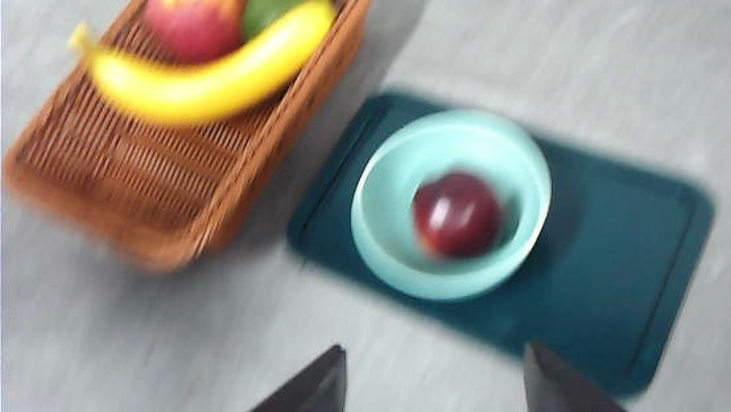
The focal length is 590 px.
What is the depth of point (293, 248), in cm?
42.9
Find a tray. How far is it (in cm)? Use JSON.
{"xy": [620, 287], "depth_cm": 38.0}
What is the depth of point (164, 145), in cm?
48.0
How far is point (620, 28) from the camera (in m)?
0.47
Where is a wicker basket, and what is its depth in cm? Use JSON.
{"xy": [118, 176], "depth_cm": 47.6}
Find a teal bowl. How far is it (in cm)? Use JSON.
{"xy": [384, 211], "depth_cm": 39.0}
